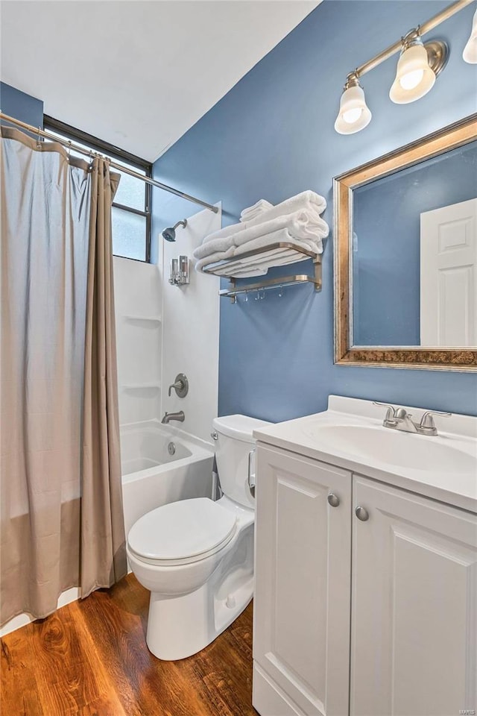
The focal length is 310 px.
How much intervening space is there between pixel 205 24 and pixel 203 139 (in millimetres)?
617

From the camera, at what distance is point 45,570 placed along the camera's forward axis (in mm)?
1360

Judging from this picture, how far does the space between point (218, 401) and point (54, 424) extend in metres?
0.91

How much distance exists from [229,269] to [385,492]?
4.15 ft

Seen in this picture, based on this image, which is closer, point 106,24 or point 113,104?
point 106,24

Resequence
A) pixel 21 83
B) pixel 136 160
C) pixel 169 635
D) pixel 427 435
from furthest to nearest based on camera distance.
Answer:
pixel 136 160
pixel 21 83
pixel 169 635
pixel 427 435

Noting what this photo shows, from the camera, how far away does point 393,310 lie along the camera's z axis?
3.91 ft

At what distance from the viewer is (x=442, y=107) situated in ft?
3.42

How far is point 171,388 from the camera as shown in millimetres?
2439

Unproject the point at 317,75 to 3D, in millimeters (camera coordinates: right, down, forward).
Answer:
(358, -1286, 1435)

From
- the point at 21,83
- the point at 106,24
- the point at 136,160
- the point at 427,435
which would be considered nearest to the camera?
the point at 427,435

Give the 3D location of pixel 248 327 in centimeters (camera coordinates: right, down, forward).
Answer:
(6, -17, 178)

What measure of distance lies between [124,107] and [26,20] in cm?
60

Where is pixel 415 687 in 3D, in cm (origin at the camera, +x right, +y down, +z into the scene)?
(38, 70, 67)

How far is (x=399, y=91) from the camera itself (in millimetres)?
996

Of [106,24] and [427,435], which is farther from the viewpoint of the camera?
[106,24]

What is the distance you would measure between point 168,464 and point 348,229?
1.54 meters

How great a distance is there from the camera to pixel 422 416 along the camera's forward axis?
1049mm

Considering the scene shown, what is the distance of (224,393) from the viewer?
1943 mm

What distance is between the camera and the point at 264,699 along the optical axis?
39.5 inches

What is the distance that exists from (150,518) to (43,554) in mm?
486

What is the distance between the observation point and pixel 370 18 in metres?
1.24

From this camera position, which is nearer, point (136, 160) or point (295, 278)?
point (295, 278)
